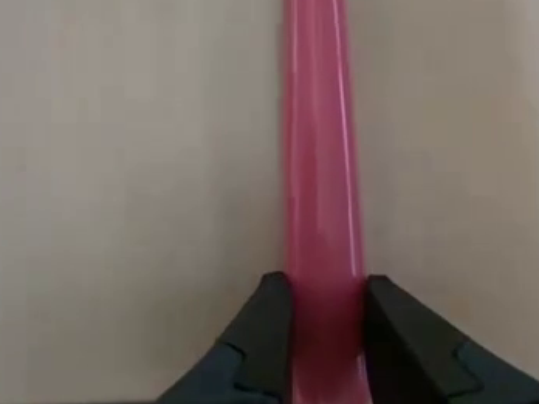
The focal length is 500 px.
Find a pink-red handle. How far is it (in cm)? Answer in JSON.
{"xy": [327, 276], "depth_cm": 8.5}
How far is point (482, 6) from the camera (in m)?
0.085
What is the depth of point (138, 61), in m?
0.083
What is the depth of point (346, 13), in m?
0.084
